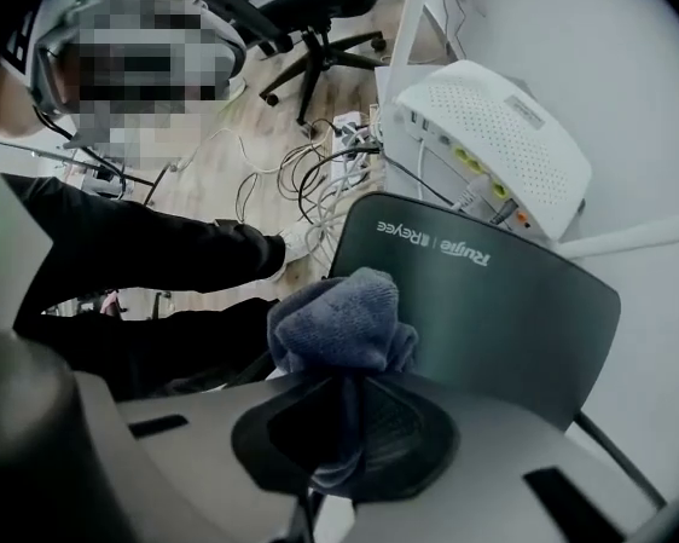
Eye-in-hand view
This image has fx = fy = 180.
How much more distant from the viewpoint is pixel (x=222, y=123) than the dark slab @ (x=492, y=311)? 74.6 cm
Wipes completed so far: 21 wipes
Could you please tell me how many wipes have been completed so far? 21 wipes
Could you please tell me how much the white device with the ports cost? I can't tell from the photo.
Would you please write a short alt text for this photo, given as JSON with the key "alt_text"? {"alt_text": "Gripper holding a blue-grey cloth beside a dark Ruijie Reyee panel, with a white device and cables behind"}
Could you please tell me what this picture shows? A gripper holds a bunched blue-grey cloth near a dark panel marked Ruijie Reyee, with a white device with ports, tangled cables, an office chair and a person in black trousers also in view.
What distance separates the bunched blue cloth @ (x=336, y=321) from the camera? 9.1 cm
